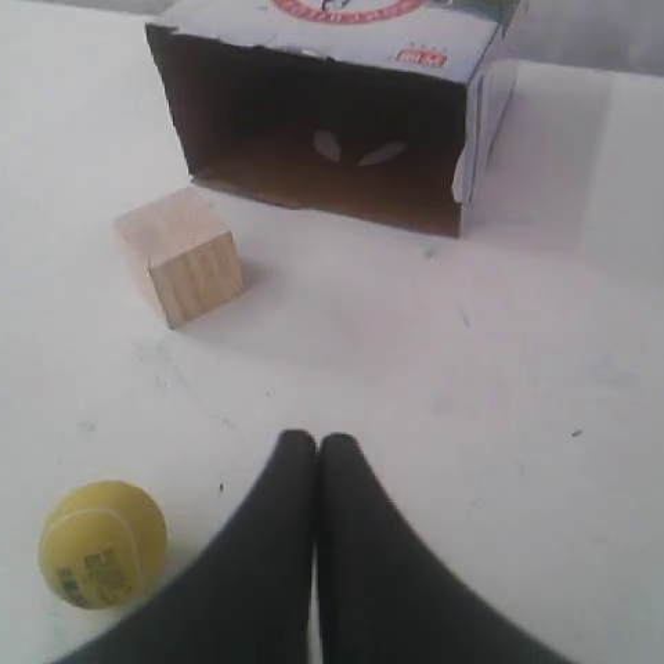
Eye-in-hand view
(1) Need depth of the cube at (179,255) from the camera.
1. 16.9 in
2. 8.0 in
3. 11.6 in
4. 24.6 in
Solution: 1
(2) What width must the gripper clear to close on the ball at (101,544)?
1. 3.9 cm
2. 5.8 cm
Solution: 2
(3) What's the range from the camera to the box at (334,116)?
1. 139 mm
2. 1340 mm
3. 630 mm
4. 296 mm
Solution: 3
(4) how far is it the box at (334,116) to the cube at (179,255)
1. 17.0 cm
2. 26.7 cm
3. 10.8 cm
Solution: 2
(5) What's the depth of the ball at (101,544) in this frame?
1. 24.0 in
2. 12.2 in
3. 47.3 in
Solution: 2
